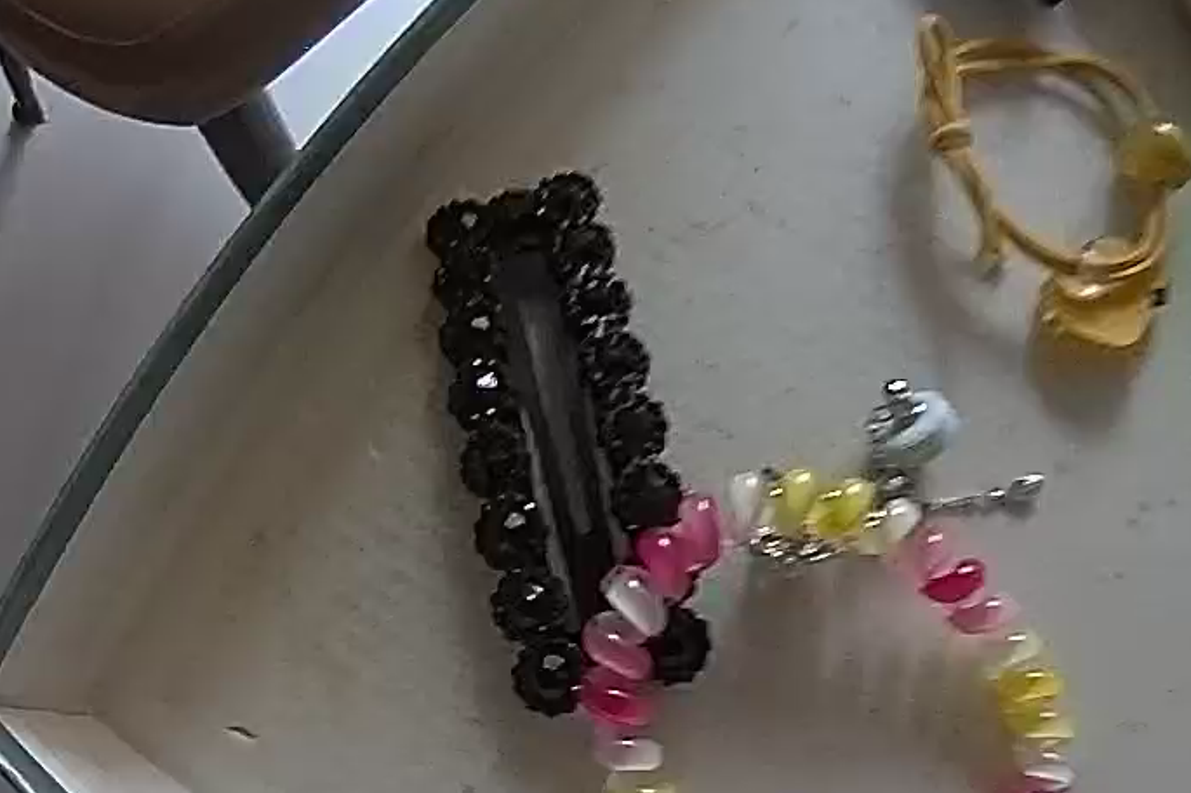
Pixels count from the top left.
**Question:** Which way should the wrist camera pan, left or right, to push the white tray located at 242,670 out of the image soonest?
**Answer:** right

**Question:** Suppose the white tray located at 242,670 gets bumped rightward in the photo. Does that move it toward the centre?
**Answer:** yes

